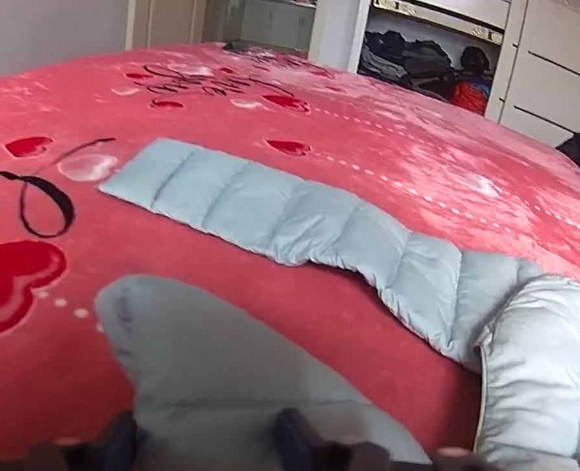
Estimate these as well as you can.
### How far does the spot at pixel (x=185, y=9) lie from the point of view of this shot?
Around 2731 mm

### How far does the spot at pixel (x=69, y=113) lie from the point of view of this shot?
Around 546 mm

### How far does the spot at pixel (x=78, y=144) lie from the point of view of this shot?
Around 457 mm

### How far does the spot at pixel (x=553, y=411) lie from the point of view of this shot?
Around 189 mm

### How far does the spot at pixel (x=79, y=303) lie from the point of view of this shot?
Around 244 mm

